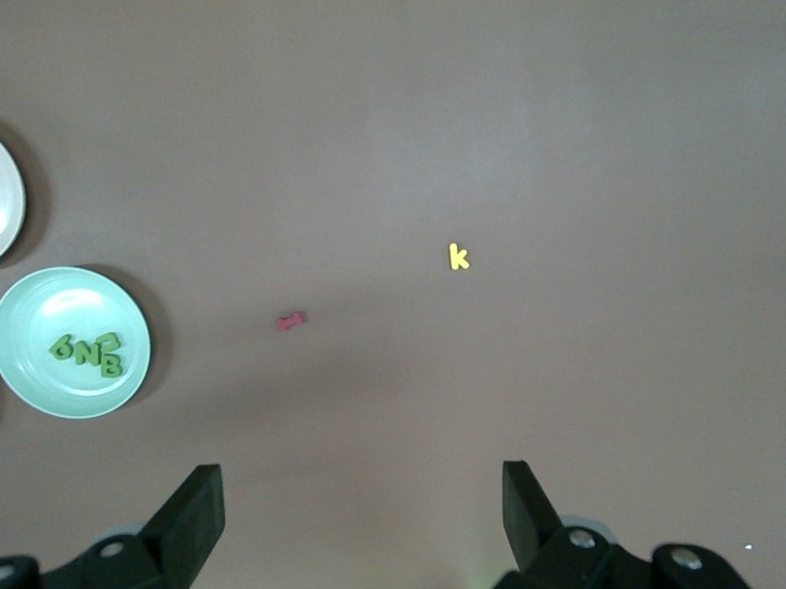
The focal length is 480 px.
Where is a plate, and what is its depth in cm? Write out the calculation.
Pixel: (75, 336)
Opposite edges: (75, 268), (75, 417)
Size in the image = 417 - 268 = 149 px
Real size: about 19.6 cm
Depth = focal length * real size / size in the image = 480 * 19.6 / 149 = 63.1 cm
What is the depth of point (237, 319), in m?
0.626
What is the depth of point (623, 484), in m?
0.669
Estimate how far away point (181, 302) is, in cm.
62.2
